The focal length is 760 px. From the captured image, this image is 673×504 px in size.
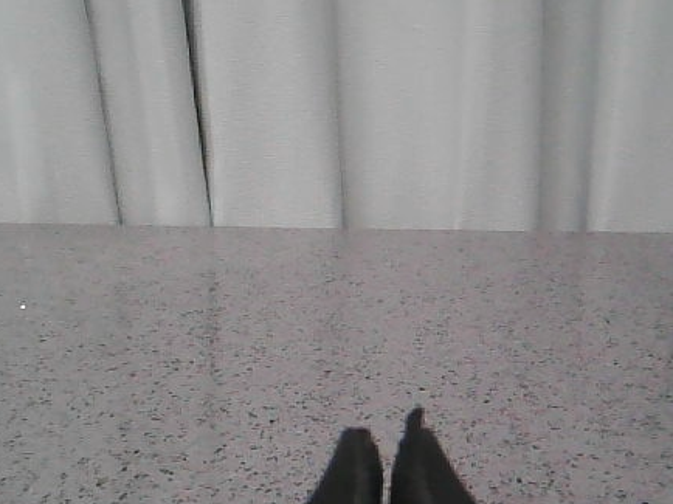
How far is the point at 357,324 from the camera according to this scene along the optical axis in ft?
1.437

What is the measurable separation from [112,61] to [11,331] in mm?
262

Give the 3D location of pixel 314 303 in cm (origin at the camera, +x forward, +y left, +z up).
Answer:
(47.1, 1.4, -3.1)

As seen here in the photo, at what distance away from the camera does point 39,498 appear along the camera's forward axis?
0.292 meters

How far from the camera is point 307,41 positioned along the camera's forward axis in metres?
0.590

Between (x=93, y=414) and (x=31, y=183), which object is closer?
(x=93, y=414)

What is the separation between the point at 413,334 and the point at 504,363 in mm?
58

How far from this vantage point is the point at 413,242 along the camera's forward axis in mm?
589

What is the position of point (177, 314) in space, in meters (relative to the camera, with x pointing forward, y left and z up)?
(0.459, 0.093, -0.037)

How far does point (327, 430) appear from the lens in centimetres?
33.0

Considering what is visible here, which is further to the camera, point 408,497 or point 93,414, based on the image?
point 93,414

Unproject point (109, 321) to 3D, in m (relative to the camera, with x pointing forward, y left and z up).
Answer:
(0.451, 0.130, -0.040)

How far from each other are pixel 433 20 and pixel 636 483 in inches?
16.10

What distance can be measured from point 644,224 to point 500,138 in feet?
0.474

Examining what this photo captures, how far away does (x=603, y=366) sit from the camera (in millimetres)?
380

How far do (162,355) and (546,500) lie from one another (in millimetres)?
214

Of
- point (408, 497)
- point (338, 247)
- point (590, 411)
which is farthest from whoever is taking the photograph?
point (338, 247)

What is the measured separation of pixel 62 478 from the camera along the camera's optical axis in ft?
0.994

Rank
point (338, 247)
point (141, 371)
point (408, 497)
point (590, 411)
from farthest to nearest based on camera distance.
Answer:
point (338, 247) → point (141, 371) → point (590, 411) → point (408, 497)

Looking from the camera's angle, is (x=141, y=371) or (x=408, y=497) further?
(x=141, y=371)

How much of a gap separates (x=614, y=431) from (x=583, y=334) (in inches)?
4.10

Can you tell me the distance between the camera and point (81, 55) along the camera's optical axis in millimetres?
612

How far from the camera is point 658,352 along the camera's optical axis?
0.395m
